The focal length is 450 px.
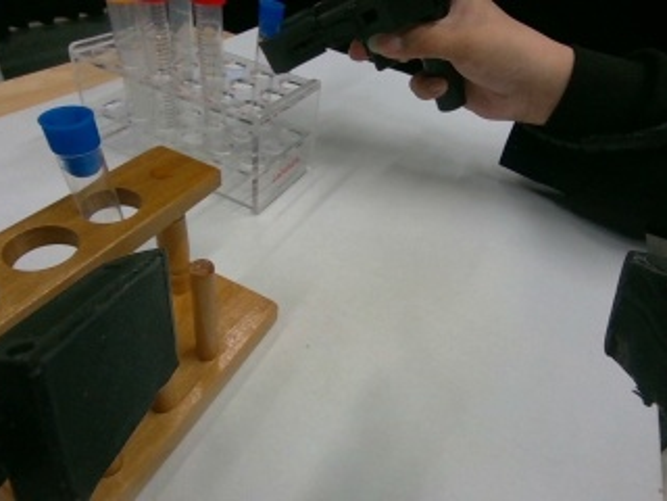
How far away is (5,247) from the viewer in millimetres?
152

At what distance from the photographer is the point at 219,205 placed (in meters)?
0.322

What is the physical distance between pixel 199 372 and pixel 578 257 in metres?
0.276

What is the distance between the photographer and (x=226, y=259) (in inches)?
11.14

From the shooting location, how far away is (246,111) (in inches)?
10.96

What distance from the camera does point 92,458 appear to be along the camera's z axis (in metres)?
0.065

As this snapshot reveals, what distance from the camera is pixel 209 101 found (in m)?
0.286

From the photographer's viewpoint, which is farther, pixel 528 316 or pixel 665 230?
pixel 665 230

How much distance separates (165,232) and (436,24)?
0.700ft

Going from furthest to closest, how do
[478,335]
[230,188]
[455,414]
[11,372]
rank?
[230,188]
[478,335]
[455,414]
[11,372]

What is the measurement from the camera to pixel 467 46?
29.2cm

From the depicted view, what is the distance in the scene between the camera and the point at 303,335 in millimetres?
247

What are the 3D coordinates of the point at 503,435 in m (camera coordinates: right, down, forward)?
(0.083, 0.090, 0.217)

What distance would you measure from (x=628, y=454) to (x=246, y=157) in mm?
272

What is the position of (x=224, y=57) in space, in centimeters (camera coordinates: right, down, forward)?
(-8.2, -14.4, 34.1)

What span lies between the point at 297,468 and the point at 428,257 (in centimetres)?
16.5

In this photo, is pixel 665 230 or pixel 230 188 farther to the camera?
pixel 665 230
